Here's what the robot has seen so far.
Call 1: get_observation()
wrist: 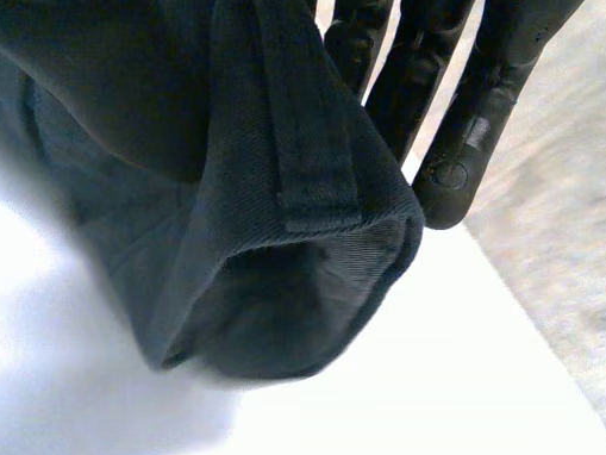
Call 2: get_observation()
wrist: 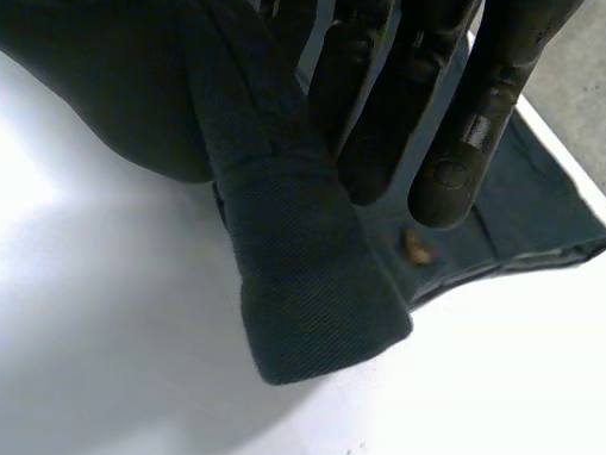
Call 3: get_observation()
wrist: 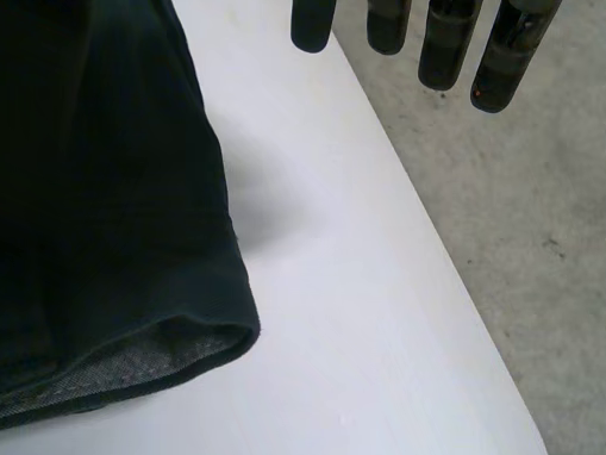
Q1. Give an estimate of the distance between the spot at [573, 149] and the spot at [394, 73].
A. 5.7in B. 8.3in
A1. B.

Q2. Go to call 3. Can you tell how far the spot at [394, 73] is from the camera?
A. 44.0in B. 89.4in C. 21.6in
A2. C.

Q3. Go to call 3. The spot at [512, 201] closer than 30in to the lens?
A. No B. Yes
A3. B.

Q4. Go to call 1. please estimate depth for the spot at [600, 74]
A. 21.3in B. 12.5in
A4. A.

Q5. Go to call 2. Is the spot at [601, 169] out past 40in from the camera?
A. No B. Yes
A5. A.

